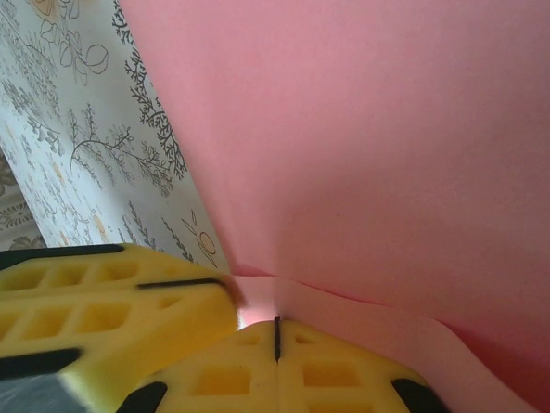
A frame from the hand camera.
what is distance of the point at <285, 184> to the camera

About 6.9 centimetres

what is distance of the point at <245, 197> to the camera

About 8.1 centimetres

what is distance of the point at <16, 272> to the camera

About 9.6 centimetres

